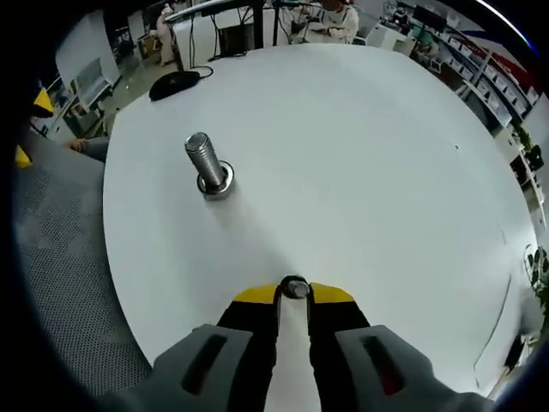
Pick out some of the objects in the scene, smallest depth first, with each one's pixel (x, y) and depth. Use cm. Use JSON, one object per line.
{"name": "silver metal bolt", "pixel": [215, 178], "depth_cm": 14.3}
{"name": "black computer mouse", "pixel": [169, 84], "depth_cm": 23.0}

